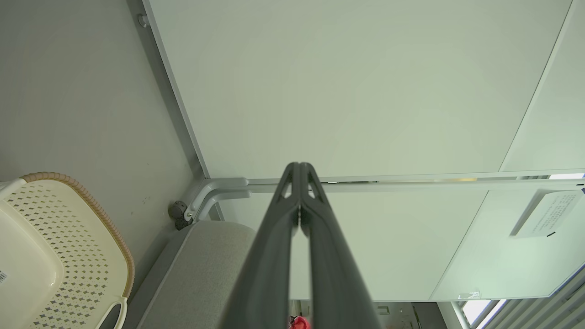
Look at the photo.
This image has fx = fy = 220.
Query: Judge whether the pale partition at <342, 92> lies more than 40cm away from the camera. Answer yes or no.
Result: Yes
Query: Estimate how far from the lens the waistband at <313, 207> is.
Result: I don't see any waistband in this image.
